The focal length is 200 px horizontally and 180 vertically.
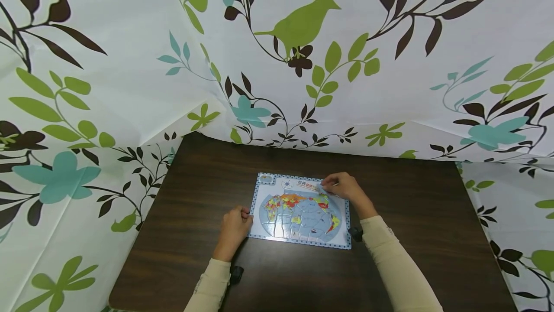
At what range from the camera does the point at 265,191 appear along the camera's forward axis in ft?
2.095

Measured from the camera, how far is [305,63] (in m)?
0.338

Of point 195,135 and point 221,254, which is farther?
point 195,135

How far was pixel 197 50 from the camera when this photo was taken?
400 mm

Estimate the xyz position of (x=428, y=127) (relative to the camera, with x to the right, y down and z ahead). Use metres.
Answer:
(0.386, -0.082, 0.515)

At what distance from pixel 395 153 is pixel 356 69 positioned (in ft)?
1.376

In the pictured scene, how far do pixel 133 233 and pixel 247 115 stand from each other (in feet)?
1.555

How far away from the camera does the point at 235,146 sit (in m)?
0.738

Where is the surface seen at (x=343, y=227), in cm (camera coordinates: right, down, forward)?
(18.6, 23.3, 58.1)

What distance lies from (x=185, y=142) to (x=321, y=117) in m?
0.526

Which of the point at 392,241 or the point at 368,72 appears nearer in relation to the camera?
the point at 368,72

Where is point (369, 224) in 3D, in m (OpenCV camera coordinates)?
(0.197, 0.168, 0.436)

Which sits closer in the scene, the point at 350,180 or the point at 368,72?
the point at 368,72

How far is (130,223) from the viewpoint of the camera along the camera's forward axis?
527mm

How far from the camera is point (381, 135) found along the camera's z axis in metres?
0.568

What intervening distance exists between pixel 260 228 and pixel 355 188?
0.967ft

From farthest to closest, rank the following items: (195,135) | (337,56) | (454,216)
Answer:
(195,135) → (454,216) → (337,56)

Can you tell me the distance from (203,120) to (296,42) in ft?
1.235

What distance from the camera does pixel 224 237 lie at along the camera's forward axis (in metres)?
0.477

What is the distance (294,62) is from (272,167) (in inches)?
16.50

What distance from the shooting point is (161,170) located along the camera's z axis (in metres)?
0.637

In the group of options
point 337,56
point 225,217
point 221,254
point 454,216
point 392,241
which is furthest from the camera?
point 454,216

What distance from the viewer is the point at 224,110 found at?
2.031 feet
